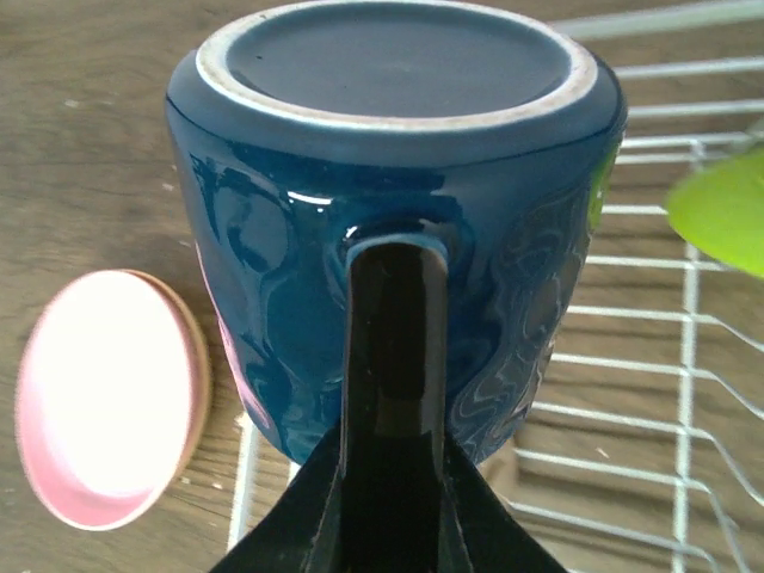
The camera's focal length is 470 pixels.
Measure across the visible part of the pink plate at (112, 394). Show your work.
Actual size ≈ 19.5 cm
Edges: (112, 271), (112, 528)
Apparent size = 528 - 271 = 257 px
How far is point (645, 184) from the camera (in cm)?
29.0
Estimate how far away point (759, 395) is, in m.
0.26
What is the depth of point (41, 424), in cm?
40.3
